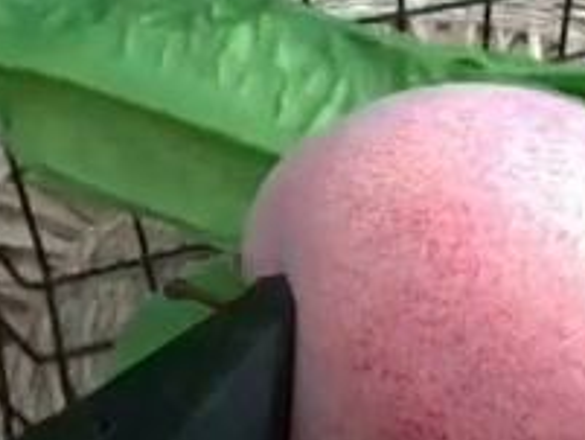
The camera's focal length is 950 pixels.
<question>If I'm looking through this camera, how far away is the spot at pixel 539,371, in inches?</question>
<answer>3.4 in</answer>
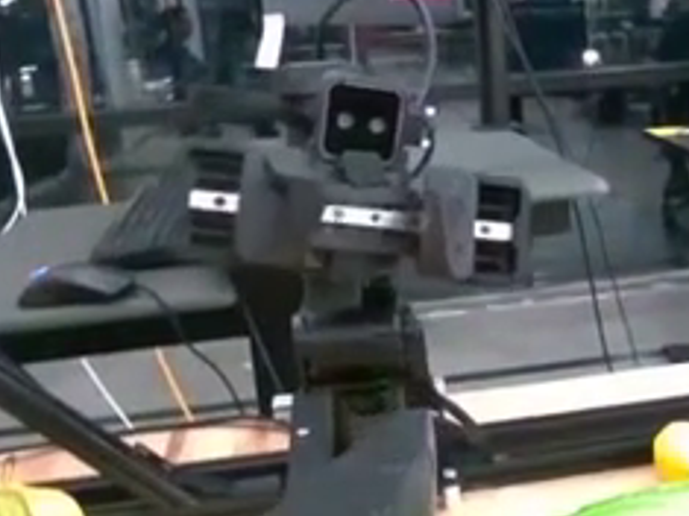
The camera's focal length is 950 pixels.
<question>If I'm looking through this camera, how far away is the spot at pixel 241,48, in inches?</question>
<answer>137.6 in</answer>
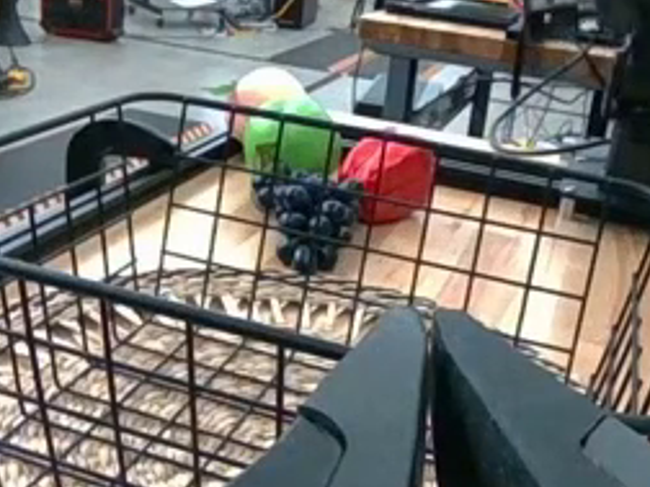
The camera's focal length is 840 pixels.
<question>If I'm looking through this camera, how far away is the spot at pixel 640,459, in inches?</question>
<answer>2.6 in</answer>
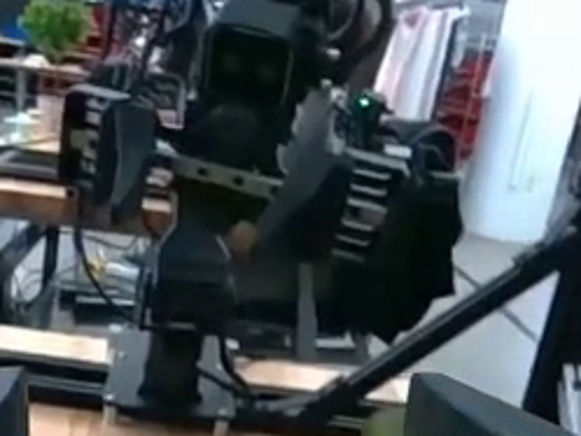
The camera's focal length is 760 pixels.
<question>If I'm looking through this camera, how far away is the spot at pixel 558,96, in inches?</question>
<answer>187.6 in</answer>
